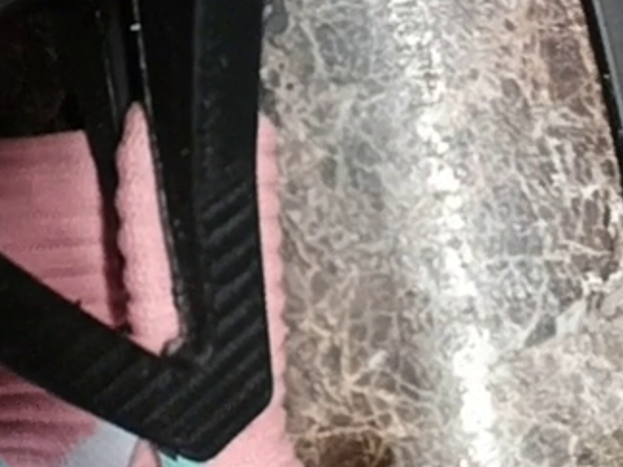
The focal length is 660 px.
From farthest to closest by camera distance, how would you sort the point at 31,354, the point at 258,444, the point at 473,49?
1. the point at 473,49
2. the point at 258,444
3. the point at 31,354

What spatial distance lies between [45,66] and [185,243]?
0.05m

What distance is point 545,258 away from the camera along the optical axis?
0.11m

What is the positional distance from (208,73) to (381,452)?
7.4cm

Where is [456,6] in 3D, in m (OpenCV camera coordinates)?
(0.027, -0.041, 0.113)

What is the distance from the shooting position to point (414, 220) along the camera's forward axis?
112mm

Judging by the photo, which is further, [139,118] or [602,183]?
[602,183]

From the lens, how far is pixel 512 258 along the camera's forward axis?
0.11m

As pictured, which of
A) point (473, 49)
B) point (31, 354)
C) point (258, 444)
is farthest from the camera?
point (473, 49)

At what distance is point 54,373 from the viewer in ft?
0.21

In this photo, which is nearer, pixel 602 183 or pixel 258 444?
pixel 258 444

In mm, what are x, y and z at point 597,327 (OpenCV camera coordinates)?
(53, 18, 115)

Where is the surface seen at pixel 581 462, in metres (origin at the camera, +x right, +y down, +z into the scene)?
(0.051, 0.044, 0.114)

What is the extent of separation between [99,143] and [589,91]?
87 mm

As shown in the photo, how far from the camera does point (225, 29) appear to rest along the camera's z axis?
0.07 metres

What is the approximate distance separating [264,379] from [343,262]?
3.1cm

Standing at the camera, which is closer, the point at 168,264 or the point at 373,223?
the point at 168,264

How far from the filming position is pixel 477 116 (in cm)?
11.3

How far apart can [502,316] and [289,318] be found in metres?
0.04

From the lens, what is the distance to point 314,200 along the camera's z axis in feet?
0.36

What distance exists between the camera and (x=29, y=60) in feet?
0.34

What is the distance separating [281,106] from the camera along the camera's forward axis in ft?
0.36

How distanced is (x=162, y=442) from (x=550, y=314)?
0.07 m
